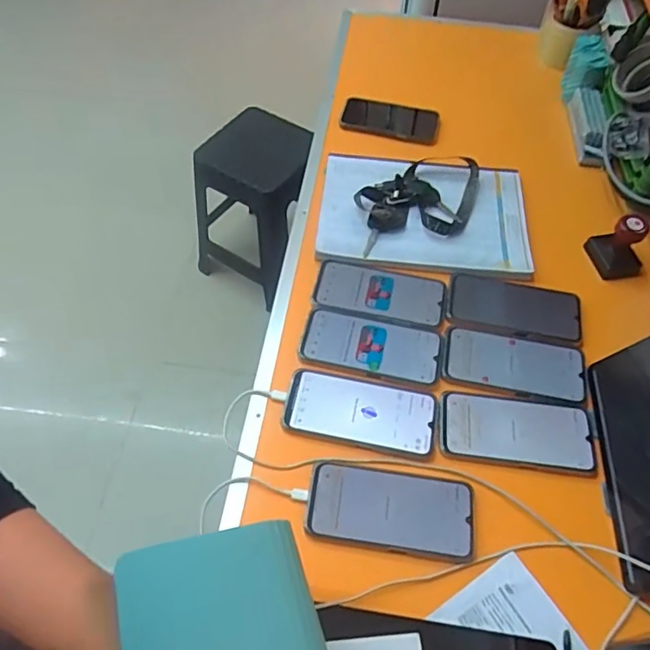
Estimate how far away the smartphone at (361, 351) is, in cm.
67.0
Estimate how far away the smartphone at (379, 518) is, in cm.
56.1
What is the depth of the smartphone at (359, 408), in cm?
61.9
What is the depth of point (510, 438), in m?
0.609
